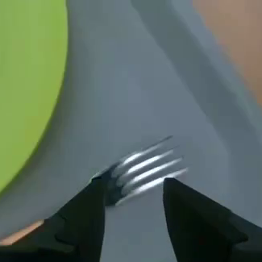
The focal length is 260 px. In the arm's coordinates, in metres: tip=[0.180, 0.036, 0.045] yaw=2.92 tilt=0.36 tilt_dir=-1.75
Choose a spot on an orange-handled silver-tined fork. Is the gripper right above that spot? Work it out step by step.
Orange-handled silver-tined fork: pixel (143, 172)
Going straight down, the gripper lands at: (132, 175)
Offset right in the image ≈ 0.007 m
Offset up in the image ≈ 0.002 m
Image right, in the arm's axes = (cos(yaw), sin(yaw)) = (cos(2.92), sin(2.92)) = (-0.976, 0.220)
Image up, in the arm's axes = (-sin(yaw), cos(yaw)) = (-0.220, -0.976)
Move = offset right × image right + offset up × image up = 0.007 × (-0.976, 0.220) + 0.002 × (-0.220, -0.976) = (-0.007, 0.000) m
New position = tip + move = (0.180, 0.036) + (-0.007, 0.000) = (0.173, 0.036) m
Distance to move = √((-0.007)² + 0.000²) = 0.007 m
Lined up (within 0.02 m)? 0.007 < 0.02, so yes
